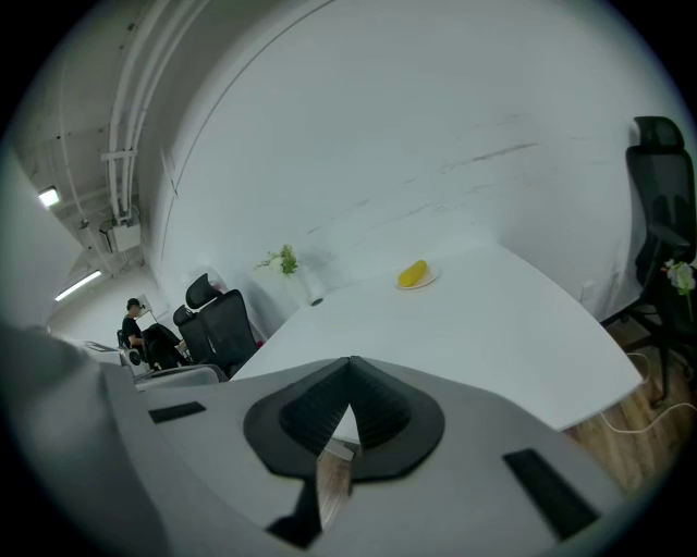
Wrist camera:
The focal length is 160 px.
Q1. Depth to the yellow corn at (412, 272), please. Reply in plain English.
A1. It's about 0.536 meters away.

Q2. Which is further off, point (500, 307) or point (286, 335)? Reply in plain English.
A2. It would be point (286, 335).

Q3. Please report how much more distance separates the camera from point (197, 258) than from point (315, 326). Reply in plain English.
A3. Roughly 0.761 meters.

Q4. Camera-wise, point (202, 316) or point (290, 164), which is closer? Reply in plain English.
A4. It looks like point (290, 164) is nearer.

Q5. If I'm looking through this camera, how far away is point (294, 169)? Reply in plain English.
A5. I'd estimate 0.661 meters.

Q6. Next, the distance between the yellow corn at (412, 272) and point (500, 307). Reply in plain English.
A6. It's about 0.296 meters.

